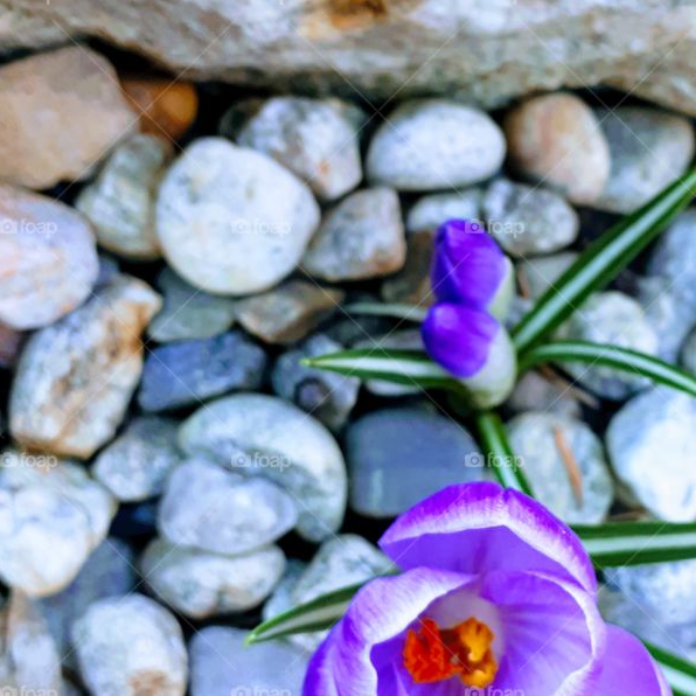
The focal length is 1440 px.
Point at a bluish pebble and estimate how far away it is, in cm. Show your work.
Position in the image: (200, 371)
Edge pixels: (137, 390), (264, 354)
Apparent span = sqrt((264 - 137)**2 + (390 - 354)**2) = 132 px
True span ~ 2.2 cm
Distance = focal length * true span / apparent span = 1440 * 2.2 / 132 = 24.0 cm
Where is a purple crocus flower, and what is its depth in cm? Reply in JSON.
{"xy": [491, 680], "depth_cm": 20.0}
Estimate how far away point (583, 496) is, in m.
0.249
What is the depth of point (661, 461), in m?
0.249
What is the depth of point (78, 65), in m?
0.236
